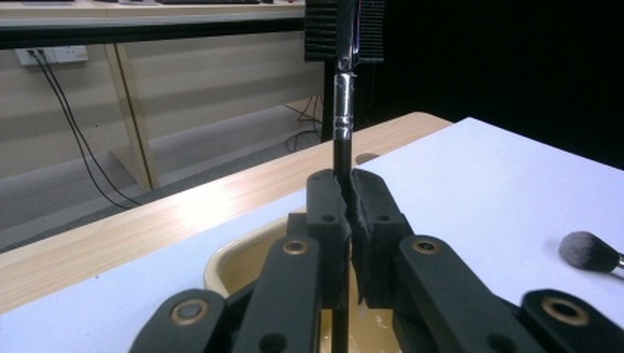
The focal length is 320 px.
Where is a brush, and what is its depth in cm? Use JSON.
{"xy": [586, 252], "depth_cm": 27.7}
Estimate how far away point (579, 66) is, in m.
0.78
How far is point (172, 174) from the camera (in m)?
1.50
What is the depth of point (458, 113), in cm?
110.6
